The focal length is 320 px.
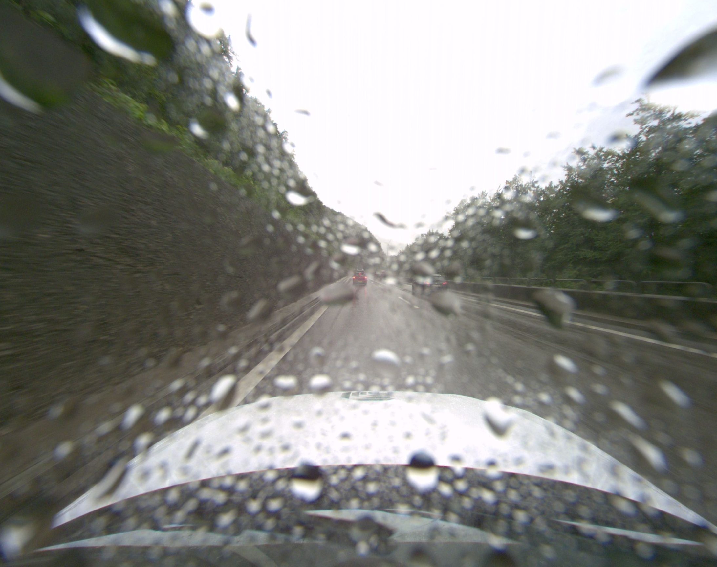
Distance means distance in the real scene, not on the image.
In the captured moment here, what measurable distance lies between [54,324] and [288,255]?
1279 cm

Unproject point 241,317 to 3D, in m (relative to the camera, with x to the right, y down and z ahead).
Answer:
(-3.00, 0.85, 8.29)

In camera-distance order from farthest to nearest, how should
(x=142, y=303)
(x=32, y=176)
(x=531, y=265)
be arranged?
1. (x=531, y=265)
2. (x=142, y=303)
3. (x=32, y=176)

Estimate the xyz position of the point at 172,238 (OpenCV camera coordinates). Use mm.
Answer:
(-3592, -881, 6210)

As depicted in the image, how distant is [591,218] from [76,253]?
3472 centimetres

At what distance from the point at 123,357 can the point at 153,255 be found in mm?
1840

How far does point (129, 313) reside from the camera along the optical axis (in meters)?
4.54

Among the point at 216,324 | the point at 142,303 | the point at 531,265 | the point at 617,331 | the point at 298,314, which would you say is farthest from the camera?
the point at 531,265

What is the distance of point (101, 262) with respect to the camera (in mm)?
4223

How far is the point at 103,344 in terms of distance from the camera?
4020 mm

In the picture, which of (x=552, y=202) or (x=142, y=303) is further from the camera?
(x=552, y=202)

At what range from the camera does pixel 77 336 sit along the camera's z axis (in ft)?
12.0

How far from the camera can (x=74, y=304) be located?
3.80m

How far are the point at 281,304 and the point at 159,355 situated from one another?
286 inches

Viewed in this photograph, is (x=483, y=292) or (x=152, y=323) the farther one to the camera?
(x=483, y=292)

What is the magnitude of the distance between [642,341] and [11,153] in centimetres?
1071

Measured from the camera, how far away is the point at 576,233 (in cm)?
2867

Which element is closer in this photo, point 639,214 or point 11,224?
point 11,224

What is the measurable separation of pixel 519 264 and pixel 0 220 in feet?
157

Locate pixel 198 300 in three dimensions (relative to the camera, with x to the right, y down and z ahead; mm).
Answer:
(-3222, 330, 6512)

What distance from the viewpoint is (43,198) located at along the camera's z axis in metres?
3.67

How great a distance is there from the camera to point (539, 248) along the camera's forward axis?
1335 inches

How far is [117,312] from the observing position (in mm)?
4303
